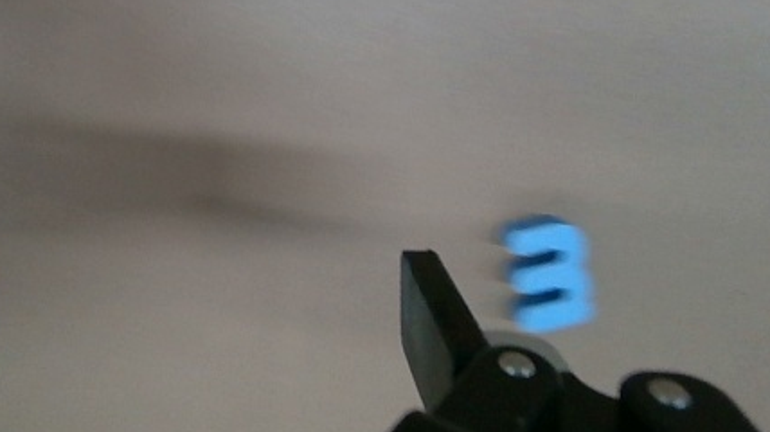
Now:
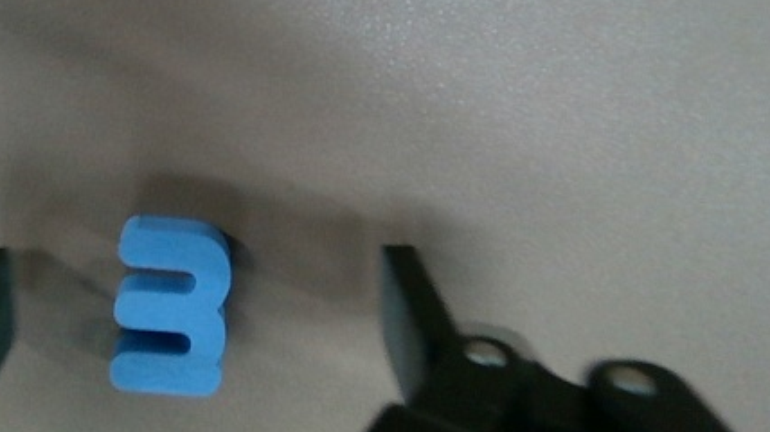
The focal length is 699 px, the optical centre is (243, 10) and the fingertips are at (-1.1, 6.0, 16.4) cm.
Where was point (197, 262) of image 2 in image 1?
[563, 242]
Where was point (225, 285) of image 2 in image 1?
[587, 252]
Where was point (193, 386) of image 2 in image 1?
[578, 318]
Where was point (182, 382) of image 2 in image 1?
[572, 317]
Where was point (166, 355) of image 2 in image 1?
[553, 304]
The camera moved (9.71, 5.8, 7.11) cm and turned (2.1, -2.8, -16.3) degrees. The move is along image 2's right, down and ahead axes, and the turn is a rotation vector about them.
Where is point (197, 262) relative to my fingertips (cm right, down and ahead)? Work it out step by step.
Same point in image 1: (563, 242)
Lens distortion: small
Corrected for the turn = (563, 242) rotated by (-2.1, 2.8, 16.3) degrees = (525, 365)
Parallax in x = 525 - 197 = 328 px
Pixels from centre = 525 - 243 = 282 px
Depth = (focal length * move right - pixels from centre * move ahead) / parallax = (699 * 9.71 - 282 * 7.11) / 328 = (6787.29 - 2005.02) / 328 = 4782.27 / 328 = 14.6 cm
Right of the camera = (x - centre x) * depth / focal length = (197 - 243) * 14.6 / 699 = -1.0 cm
Down from the camera = (y - centre y) * depth / focal length = (262 - 10) * 14.6 / 699 = 5.3 cm
From the fingertips = (right, down, depth) - fingertips = (-1.0, 5.3, 14.6) - (-1.1, 6.0, 16.4) = (0.1, -0.7, -1.8) cm
Is that point where the fingertips would close? yes
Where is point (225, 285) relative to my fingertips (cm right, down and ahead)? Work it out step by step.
Same point in image 1: (587, 252)
Lens distortion: small
Corrected for the turn = (587, 252) rotated by (-2.1, 2.8, 16.3) degrees = (546, 383)
Parallax in x = 546 - 225 = 321 px
Pixels from centre = 546 - 243 = 303 px
Depth = (focal length * move right - pixels from centre * move ahead) / parallax = (699 * 9.71 - 303 * 7.11) / 321 = (6787.29 - 2154.33) / 321 = 4632.96 / 321 = 14.4 cm
Right of the camera = (x - centre x) * depth / focal length = (225 - 243) * 14.4 / 699 = -0.4 cm
Down from the camera = (y - centre y) * depth / focal length = (285 - 10) * 14.4 / 699 = 5.7 cm
From the fingertips = (right, down, depth) - fingertips = (-0.4, 5.7, 14.4) - (-1.1, 6.0, 16.4) = (0.7, -0.3, -2.0) cm
Is that point where the fingertips would close? yes
